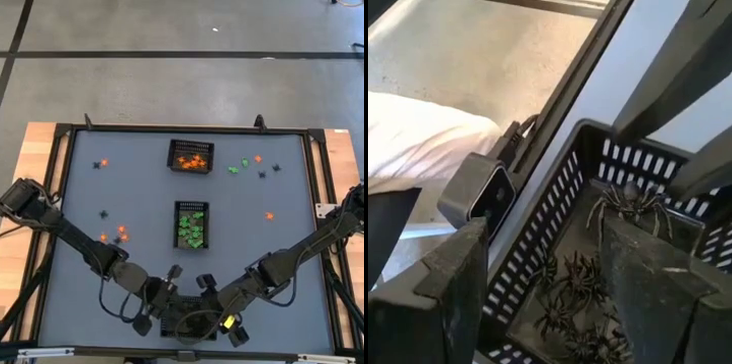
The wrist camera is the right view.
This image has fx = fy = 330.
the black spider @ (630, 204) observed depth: 23.2 centimeters
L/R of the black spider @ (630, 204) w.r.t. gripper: right
